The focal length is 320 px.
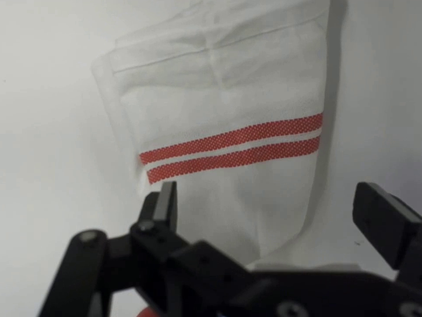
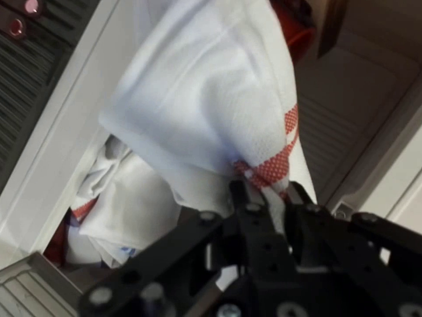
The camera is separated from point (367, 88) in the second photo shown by 48 cm.
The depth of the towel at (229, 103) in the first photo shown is 20 cm.
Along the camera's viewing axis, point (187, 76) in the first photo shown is 21 cm out.
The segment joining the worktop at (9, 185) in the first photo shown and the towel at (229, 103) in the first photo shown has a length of 21 cm.
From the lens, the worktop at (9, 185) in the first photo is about 27 cm away.
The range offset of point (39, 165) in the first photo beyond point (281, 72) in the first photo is 7 cm.
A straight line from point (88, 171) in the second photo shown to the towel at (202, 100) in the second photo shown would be 17 cm long.
